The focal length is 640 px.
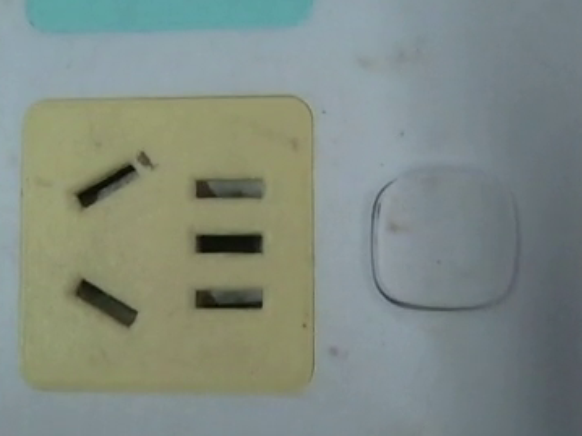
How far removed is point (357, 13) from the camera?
0.08 m

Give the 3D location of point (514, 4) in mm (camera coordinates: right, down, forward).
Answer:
(26, -25, 78)

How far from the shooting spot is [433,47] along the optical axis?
7.7cm

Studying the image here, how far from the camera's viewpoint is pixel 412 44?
7.7 centimetres

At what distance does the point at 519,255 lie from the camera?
0.07 meters

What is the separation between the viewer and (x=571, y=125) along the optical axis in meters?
0.08

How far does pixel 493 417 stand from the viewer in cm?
7.3

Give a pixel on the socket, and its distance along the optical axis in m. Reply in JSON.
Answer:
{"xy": [464, 406], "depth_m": 0.073}

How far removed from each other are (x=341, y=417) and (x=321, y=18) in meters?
0.05

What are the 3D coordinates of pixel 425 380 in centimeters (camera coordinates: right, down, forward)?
(1.5, 1.8, 7.3)

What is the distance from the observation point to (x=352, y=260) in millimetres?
74

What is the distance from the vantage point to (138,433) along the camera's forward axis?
0.07 metres

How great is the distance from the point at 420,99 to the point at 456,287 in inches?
0.87

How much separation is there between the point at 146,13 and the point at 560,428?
0.07 meters
